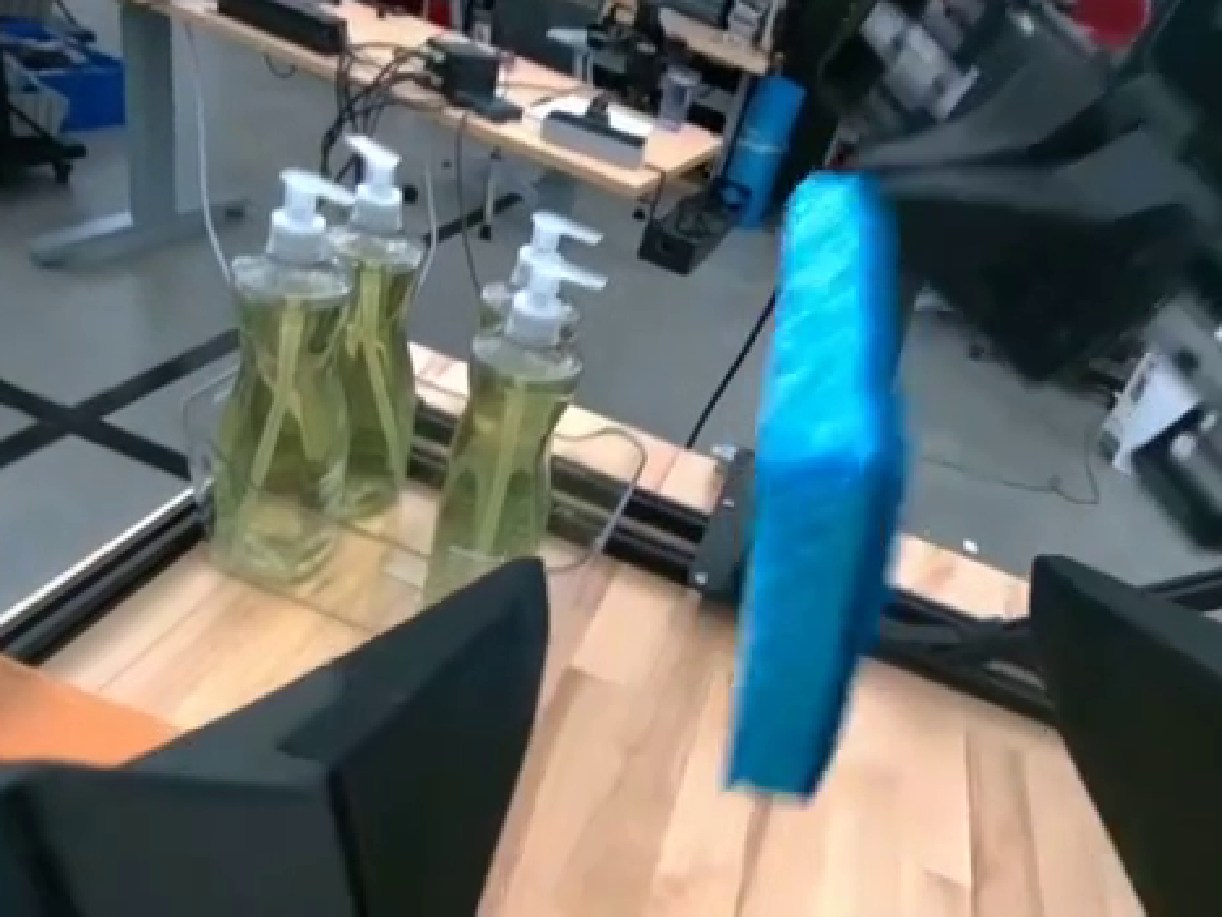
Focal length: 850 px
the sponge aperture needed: 0.017 m
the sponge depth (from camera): 0.095 m
